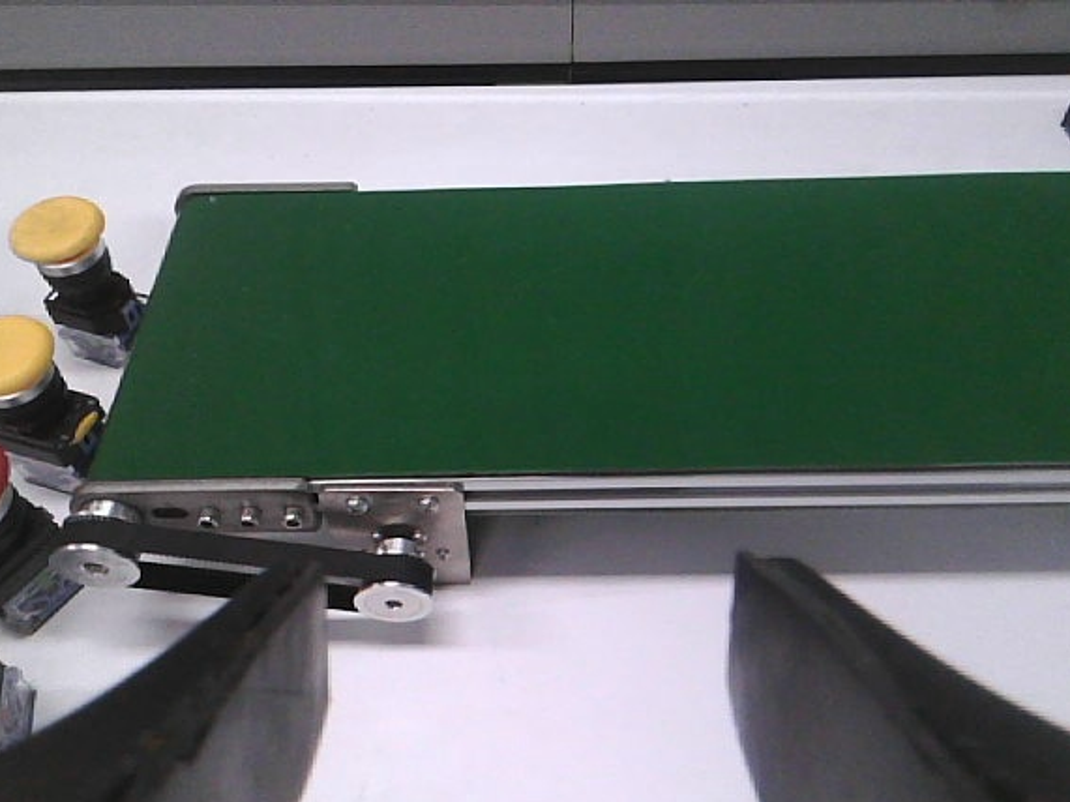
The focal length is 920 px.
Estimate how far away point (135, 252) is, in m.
0.48
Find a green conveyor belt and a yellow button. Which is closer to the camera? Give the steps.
Green conveyor belt: pixel (840, 323), depth ≈ 34.5 cm
Yellow button: pixel (59, 229), depth ≈ 38.3 cm
Compare the depths: 34.5 < 38.3
Closer to the camera: green conveyor belt
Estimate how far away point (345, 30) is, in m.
0.55
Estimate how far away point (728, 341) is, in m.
0.34
